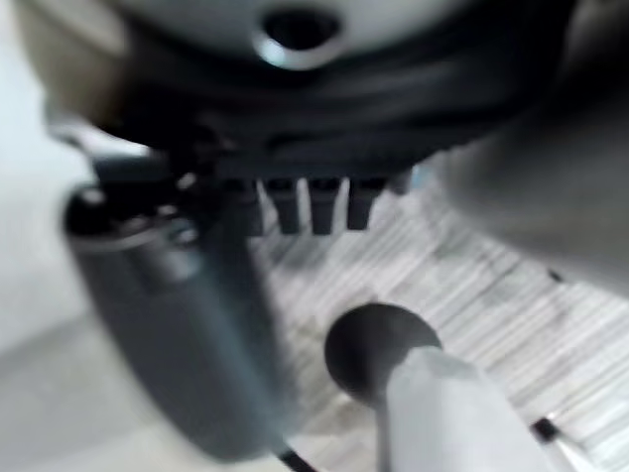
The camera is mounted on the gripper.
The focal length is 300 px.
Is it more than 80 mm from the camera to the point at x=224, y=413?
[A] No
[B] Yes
[B] Yes
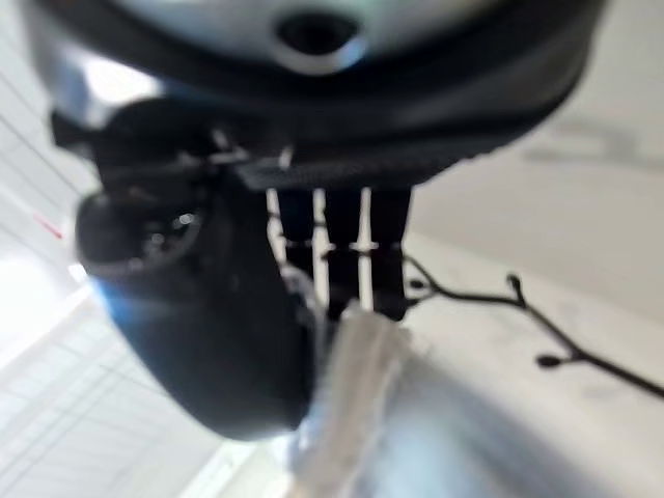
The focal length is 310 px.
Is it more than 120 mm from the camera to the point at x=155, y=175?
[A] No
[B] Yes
[A] No
